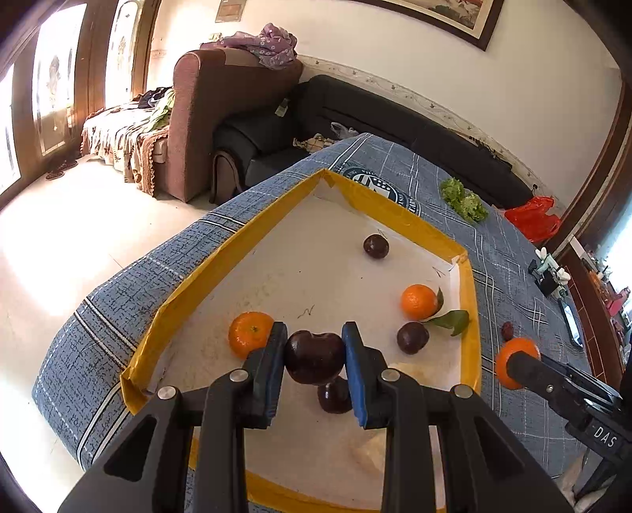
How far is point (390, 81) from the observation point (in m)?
1.264

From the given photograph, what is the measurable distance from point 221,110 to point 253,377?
136.5cm

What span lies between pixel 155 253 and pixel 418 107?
1.776m

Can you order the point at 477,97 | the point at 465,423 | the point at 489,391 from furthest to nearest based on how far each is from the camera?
the point at 477,97 > the point at 489,391 > the point at 465,423

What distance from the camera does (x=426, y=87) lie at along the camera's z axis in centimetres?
119.6

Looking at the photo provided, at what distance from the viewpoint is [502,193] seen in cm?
121.6

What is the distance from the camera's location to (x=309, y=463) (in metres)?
0.118

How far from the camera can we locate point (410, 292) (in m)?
0.220

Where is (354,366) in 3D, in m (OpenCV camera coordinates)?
(0.015, 0.039, 0.087)

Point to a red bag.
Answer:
(533, 217)

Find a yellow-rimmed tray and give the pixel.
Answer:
(470, 300)

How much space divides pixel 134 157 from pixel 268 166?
3.143ft

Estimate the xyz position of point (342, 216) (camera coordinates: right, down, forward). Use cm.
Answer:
(3.5, -6.2, 30.3)

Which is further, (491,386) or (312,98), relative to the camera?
(312,98)

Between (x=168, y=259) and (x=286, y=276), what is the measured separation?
107 millimetres

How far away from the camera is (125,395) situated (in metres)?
0.080

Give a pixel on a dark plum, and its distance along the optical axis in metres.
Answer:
(314, 359), 0.101 metres

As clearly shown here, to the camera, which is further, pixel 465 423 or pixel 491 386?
pixel 491 386

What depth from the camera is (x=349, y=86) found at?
127.6 centimetres

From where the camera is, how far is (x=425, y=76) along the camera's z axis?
3.758 ft

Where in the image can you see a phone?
(571, 316)
